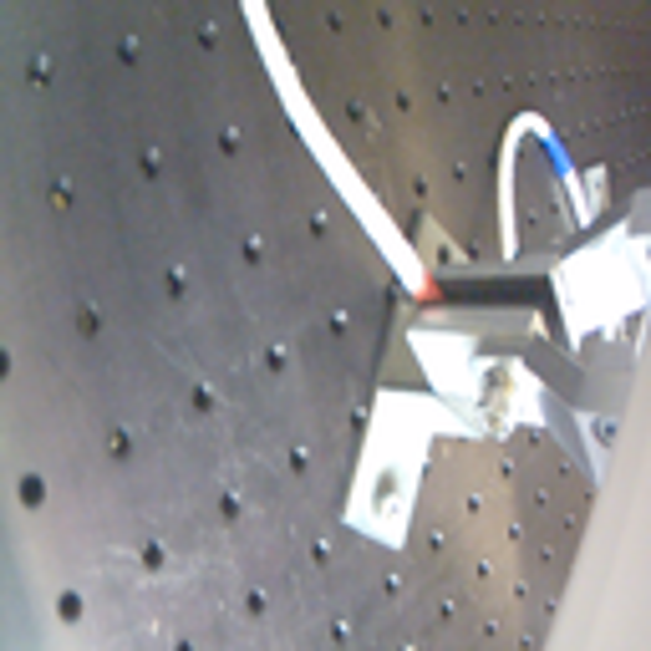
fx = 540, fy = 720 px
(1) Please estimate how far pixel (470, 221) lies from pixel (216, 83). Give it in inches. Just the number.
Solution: 4.4
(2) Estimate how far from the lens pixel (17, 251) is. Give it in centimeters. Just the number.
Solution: 11.4
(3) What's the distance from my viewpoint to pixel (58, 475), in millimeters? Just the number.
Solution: 118
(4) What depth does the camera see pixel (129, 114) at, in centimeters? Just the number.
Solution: 13.0
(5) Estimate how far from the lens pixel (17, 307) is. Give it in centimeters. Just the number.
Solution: 11.4
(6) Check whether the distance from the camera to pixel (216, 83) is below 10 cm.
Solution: no
